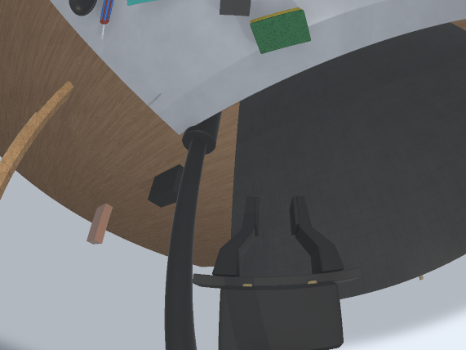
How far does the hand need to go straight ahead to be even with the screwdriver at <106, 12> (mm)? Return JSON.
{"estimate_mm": 286}

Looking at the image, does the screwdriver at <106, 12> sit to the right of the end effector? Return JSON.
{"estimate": false}

